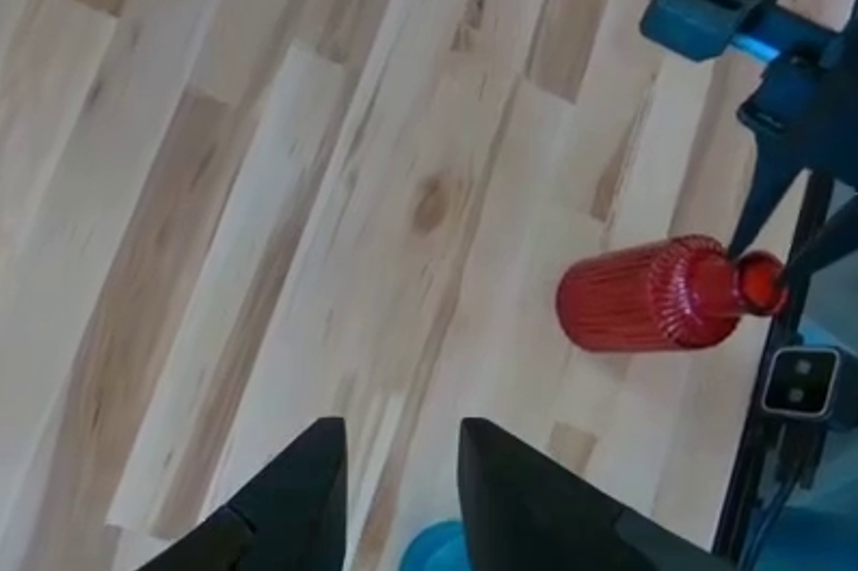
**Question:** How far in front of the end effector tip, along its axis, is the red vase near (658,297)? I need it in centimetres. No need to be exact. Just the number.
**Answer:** 23

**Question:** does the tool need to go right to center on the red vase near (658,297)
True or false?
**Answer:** True.

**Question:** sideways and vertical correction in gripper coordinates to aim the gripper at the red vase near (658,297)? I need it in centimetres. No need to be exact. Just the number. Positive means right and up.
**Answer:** (14, -5)

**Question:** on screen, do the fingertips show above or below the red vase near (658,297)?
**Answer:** Below.

